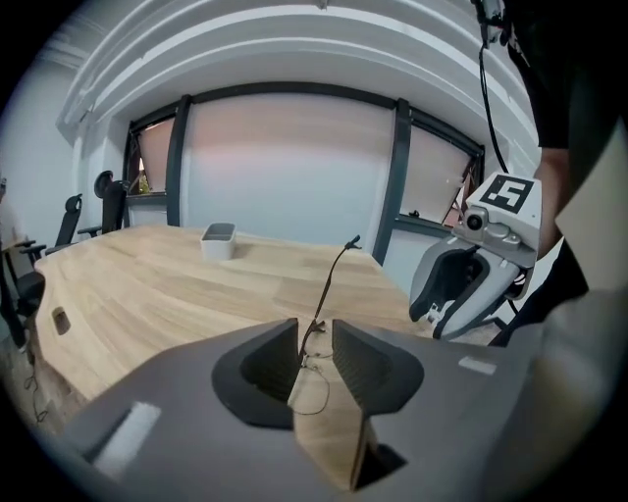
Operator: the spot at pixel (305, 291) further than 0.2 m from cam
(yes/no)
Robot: yes
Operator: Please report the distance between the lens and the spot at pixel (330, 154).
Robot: 92 cm
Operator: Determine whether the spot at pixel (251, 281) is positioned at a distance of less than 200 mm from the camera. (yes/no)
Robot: no
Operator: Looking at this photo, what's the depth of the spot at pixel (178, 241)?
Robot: 48 cm
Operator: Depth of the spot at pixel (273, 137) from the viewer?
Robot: 89 cm
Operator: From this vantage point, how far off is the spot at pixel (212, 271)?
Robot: 33 cm
